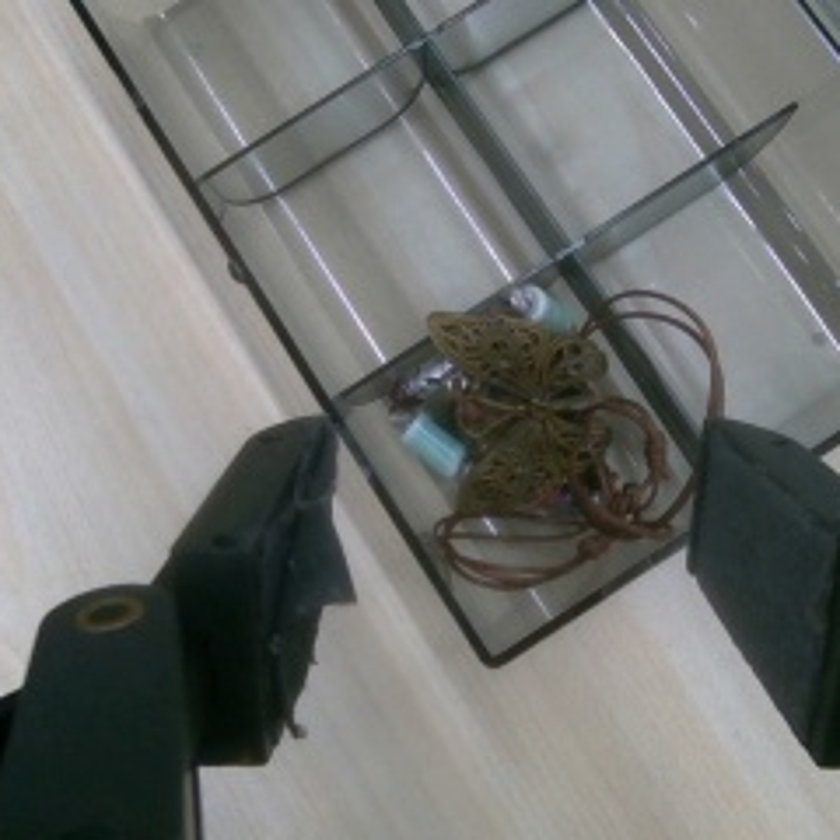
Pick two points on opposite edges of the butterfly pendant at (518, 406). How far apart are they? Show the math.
Real size ≈ 4.3 cm
Edges: (518, 320), (518, 509)
Apparent size = 509 − 320 = 189 px
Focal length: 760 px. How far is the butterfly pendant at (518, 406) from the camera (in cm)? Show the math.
Depth = focal length × real size ÷ apparent size = 760 × 4.3 ÷ 189 = 17.3 cm
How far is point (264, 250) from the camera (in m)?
0.20
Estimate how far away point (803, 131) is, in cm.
19.3
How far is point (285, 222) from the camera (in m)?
0.20
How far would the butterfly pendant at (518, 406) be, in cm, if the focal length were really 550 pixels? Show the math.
Depth = focal length × real size ÷ apparent size = 550 × 4.3 ÷ 189 = 12.5 cm
